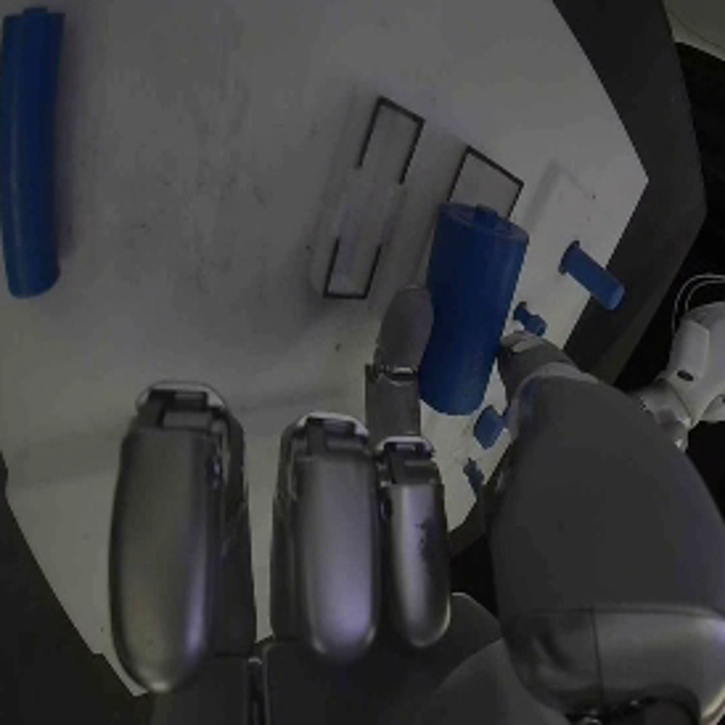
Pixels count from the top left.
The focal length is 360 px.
1. Identify the one closer to the camera: the slotted fixture at (361, 223) or the spot at pixel (345, 382).
The nearer one is the slotted fixture at (361, 223).
2. Identify the one closer to the camera: the spot at pixel (596, 252) or the spot at pixel (406, 263).
The nearer one is the spot at pixel (406, 263).
3. Identify the one closer to the camera: the spot at pixel (646, 199) or the spot at pixel (496, 112).
The nearer one is the spot at pixel (496, 112).
4. Give the depth of the spot at pixel (175, 218) relative to the camera.
About 4.0 in from the camera.
5. does the camera sit more than 2 in from the spot at pixel (152, 120)
Yep.
